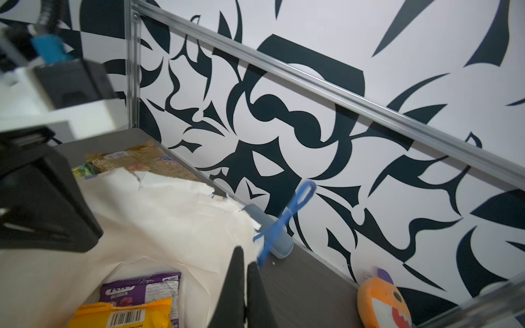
Is the direct distance between the orange-yellow packet at pixel (101,315) and the gripper's fingertips at most 20 centimeters? Return a boolean.
False
which way should the gripper go, right or left, to line up with the purple packet at pixel (132,292)?
Left
Which vertical direction in the image should the gripper move in to line up with the purple packet at pixel (132,292)?
Down
